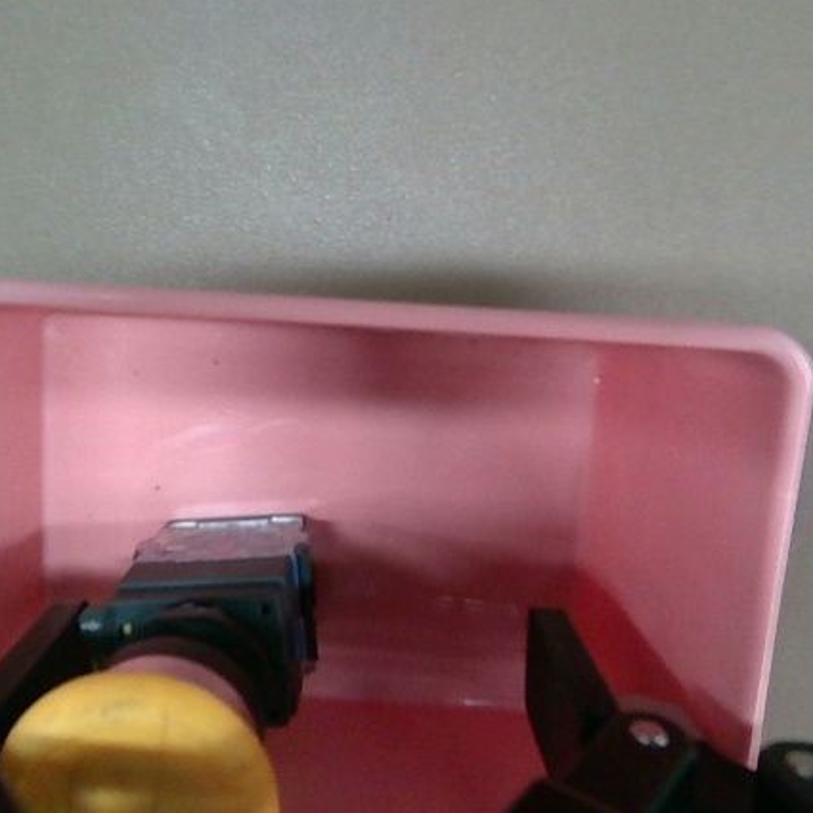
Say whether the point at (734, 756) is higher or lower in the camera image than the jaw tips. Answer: Lower.
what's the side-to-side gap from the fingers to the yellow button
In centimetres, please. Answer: Left by 2.0 cm.
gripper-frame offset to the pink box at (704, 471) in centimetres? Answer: Right by 6.9 cm; up by 4.4 cm; back by 3.2 cm.
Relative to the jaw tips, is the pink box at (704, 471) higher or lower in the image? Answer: Higher.
